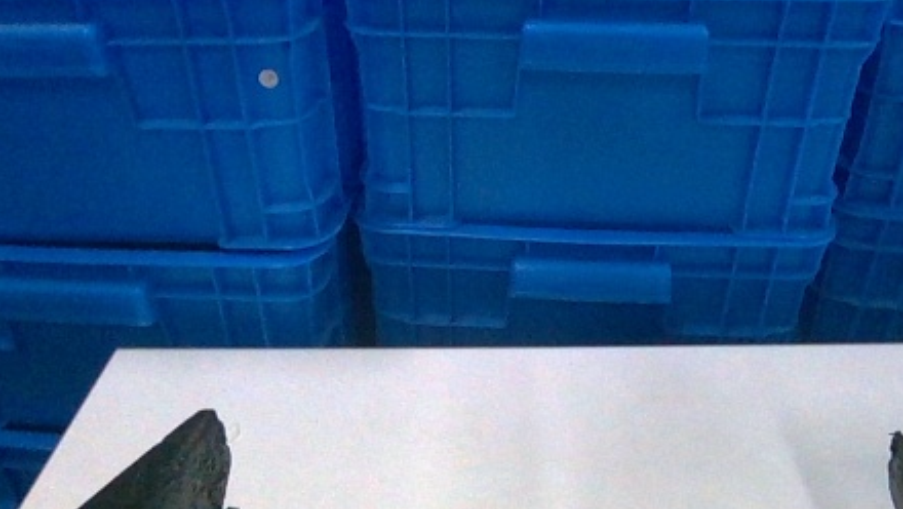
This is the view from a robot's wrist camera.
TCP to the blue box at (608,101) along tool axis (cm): 38.4
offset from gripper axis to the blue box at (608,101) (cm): right 5.6, then down 11.1
